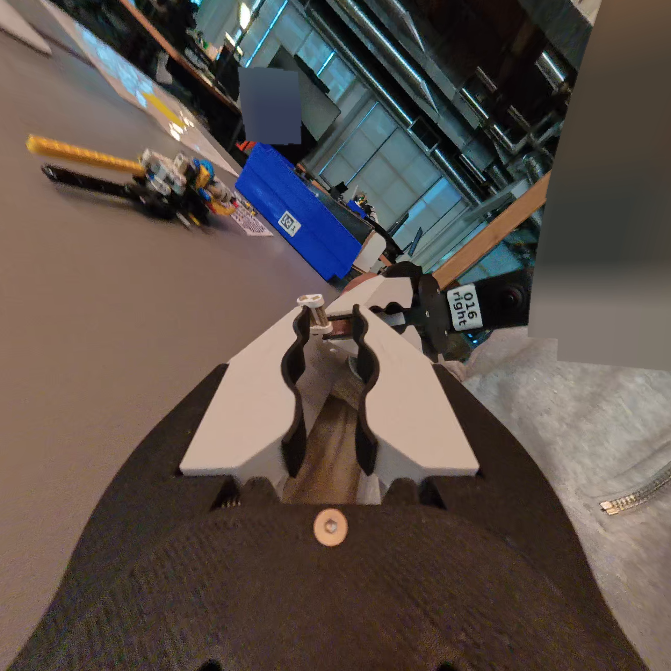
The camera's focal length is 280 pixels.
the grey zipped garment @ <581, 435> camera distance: 17.6 centimeters
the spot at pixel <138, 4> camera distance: 178.5 centimeters
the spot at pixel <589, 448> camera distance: 16.9 centimeters
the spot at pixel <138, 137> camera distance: 37.4 centimeters
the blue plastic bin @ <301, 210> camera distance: 55.0 centimeters
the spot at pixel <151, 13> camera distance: 177.7 centimeters
